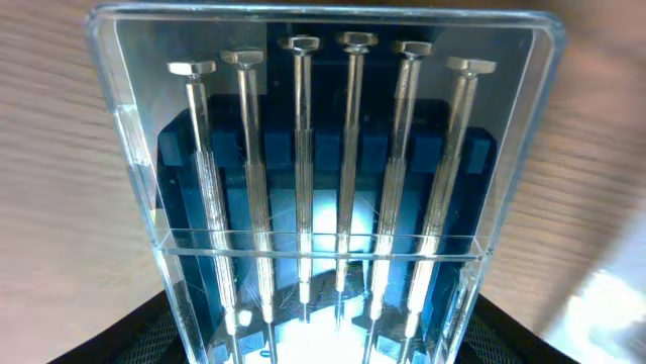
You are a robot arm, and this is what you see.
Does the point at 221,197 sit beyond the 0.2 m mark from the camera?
No.
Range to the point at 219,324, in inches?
Approx. 3.6 in.
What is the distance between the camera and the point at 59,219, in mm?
Approx. 106 mm.
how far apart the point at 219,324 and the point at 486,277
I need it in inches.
Approx. 3.9 in.
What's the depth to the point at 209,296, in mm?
Approx. 88 mm.
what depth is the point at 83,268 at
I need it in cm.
Approx. 11.6 cm.
